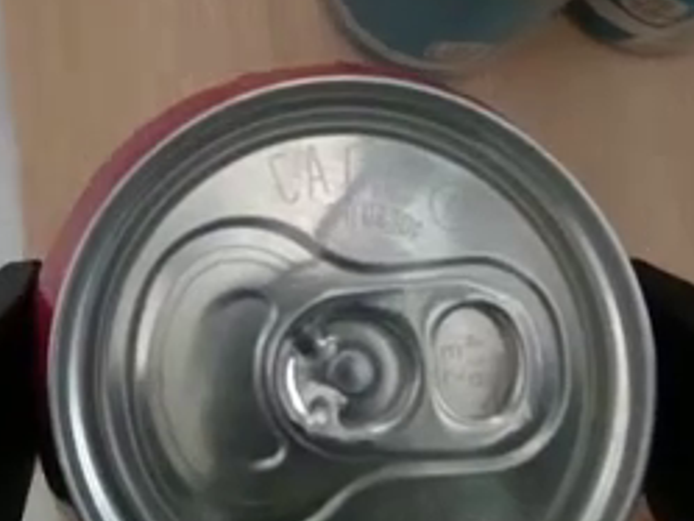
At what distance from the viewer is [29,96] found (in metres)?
0.199

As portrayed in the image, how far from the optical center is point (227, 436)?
8.7 cm

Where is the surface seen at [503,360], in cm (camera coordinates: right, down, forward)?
(1.5, 1.0, 9.4)

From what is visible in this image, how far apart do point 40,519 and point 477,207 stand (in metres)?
0.193

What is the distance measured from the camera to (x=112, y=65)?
202 millimetres

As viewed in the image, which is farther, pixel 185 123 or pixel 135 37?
pixel 135 37

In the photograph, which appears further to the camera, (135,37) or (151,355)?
(135,37)

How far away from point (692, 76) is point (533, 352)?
0.502ft

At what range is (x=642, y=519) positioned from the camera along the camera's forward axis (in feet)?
0.716

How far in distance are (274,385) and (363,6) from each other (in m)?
0.114

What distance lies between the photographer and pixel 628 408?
9.5 centimetres

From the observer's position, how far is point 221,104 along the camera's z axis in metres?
0.090

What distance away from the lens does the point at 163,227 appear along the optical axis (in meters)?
0.087

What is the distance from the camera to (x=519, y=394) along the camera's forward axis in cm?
9.4

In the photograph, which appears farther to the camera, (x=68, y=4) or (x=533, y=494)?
(x=68, y=4)

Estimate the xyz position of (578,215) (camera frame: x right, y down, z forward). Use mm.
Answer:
(23, -5, 96)

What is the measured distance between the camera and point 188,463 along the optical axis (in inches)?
3.38

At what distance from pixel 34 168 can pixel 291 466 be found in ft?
0.440

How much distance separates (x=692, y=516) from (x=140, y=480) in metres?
0.054

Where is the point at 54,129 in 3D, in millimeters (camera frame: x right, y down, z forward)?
(-67, -30, 200)

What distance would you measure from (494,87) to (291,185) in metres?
0.135
